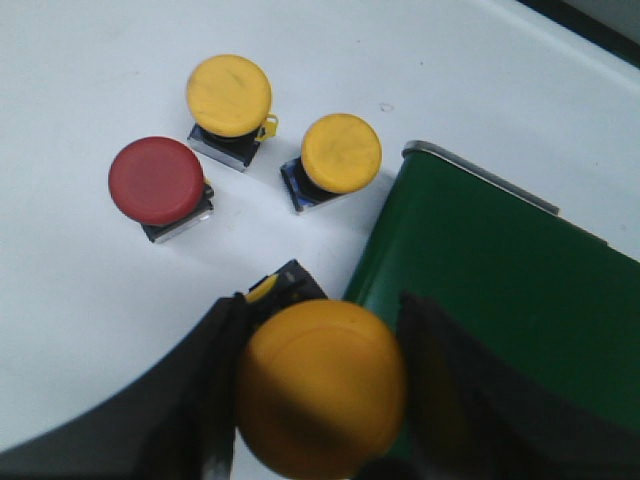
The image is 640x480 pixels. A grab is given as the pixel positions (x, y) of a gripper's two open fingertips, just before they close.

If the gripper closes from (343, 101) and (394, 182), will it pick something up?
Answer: No

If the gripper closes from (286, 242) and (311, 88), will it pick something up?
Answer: No

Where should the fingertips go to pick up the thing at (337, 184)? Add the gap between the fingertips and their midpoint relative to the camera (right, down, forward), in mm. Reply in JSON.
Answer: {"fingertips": [[283, 131], [374, 205]], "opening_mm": 60, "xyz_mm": [4, -25, 253]}

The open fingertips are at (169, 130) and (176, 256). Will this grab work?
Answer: No

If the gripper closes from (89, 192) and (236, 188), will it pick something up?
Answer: Yes

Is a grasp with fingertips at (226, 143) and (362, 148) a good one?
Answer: No

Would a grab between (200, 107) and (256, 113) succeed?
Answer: No

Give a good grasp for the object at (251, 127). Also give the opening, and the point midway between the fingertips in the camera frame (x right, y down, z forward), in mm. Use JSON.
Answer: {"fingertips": [[167, 113], [286, 119]], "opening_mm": 60, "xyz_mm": [-47, -51, 249]}

